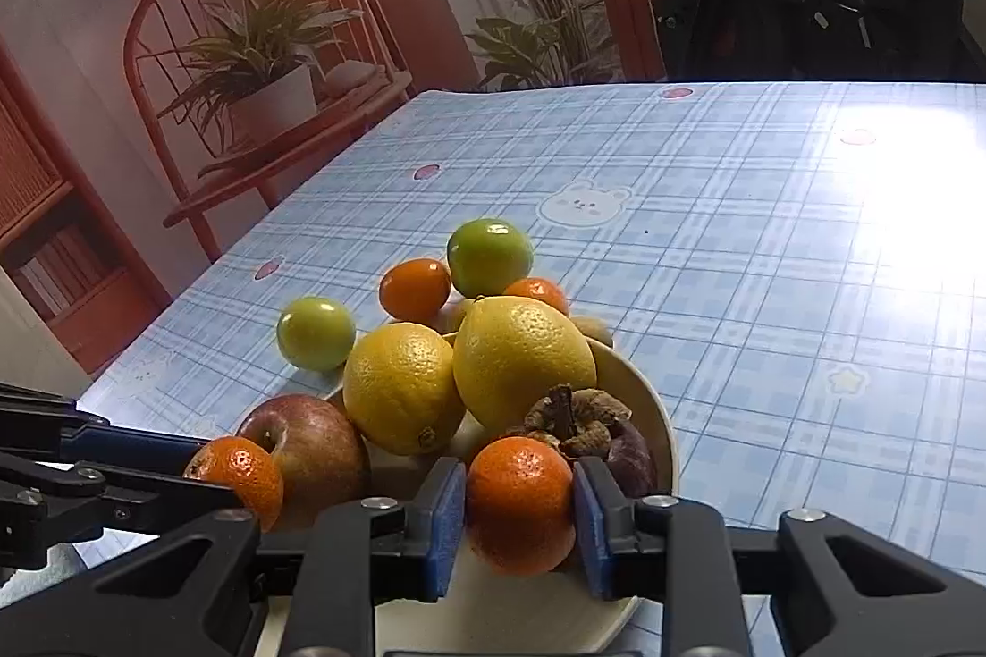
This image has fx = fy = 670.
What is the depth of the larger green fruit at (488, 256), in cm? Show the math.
Physical size ≈ 4.8 cm
Endpoints: (447, 262), (532, 251)
Size in pixels = √((532 − 447)² + (262 − 251)²) = 86 px
Distance from the camera = focal length × physical size ÷ size in pixels = 670 × 4.8 ÷ 86 = 37.4 cm
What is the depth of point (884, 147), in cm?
37.2
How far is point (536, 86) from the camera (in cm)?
119.4
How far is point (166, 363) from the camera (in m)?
0.499
